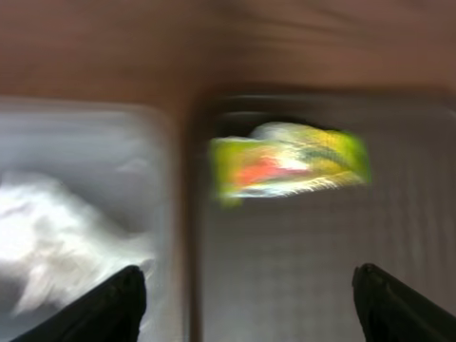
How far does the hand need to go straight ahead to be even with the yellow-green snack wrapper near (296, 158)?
~16.7 centimeters.
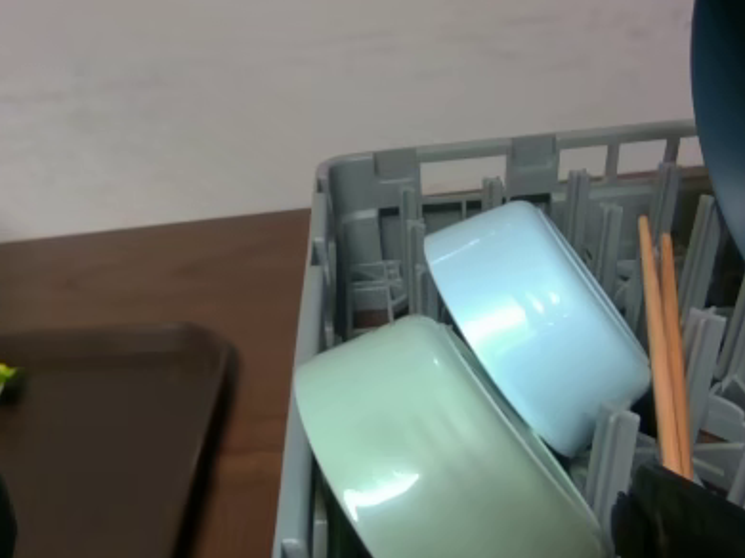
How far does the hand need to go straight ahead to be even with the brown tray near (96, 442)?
~21.9 centimeters.
